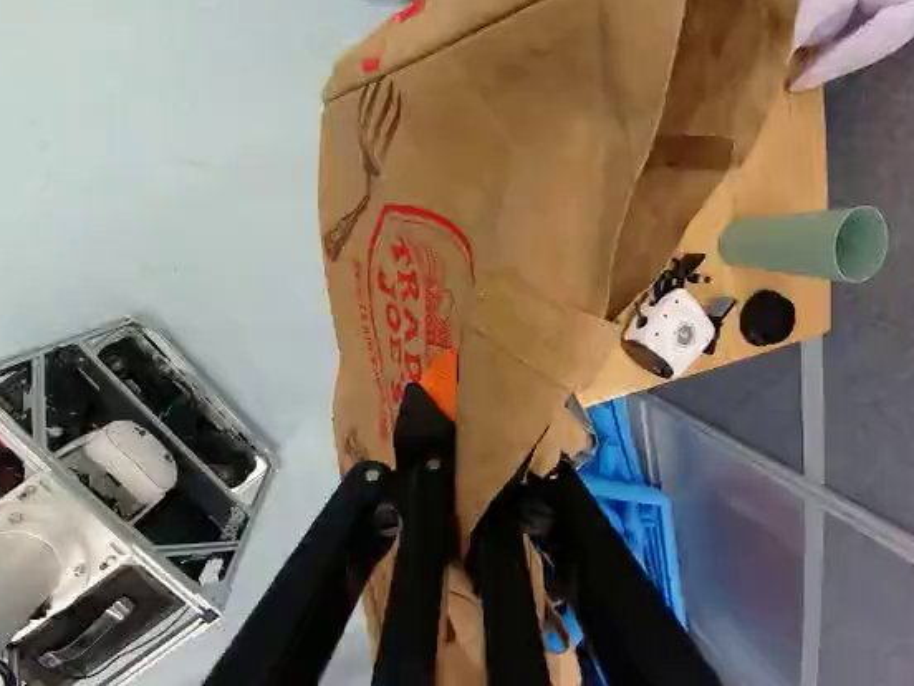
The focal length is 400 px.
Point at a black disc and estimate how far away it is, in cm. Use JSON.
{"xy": [767, 317], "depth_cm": 62.8}
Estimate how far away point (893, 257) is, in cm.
60.6
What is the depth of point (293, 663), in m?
0.084
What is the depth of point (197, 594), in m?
0.653
